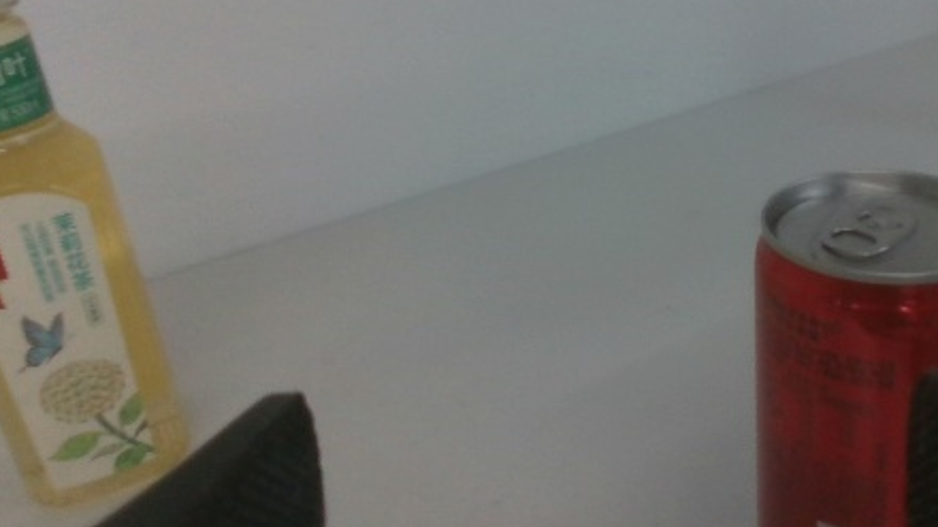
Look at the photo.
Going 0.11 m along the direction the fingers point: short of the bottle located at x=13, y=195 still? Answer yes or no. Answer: Yes
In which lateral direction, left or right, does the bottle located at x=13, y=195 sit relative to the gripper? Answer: Left
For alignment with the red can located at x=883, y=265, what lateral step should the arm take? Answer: Right 0.06 m
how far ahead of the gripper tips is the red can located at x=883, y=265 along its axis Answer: 0.09 m
